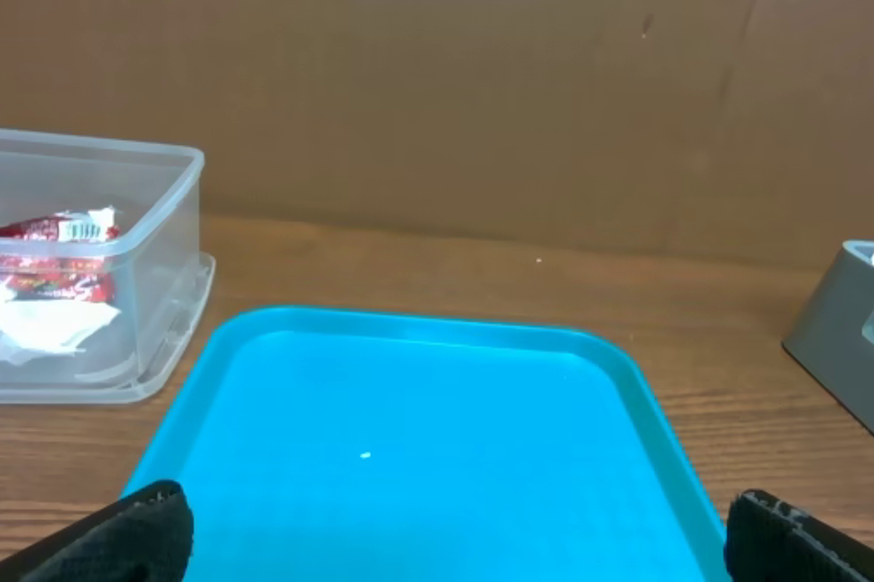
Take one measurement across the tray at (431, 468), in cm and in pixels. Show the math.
True size ≈ 30.2 cm
Edge pixels: (139, 465), (687, 465)
Size in pixels = 687 - 139 = 548 px
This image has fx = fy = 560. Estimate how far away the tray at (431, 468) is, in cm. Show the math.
Depth = focal length × true size / size in pixels = 560 × 30.2 / 548 = 30.9 cm
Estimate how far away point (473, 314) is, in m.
0.480
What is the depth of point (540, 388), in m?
0.400
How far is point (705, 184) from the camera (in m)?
0.612
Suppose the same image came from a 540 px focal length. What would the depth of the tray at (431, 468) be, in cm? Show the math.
Depth = focal length × true size / size in pixels = 540 × 30.2 / 548 = 29.8 cm
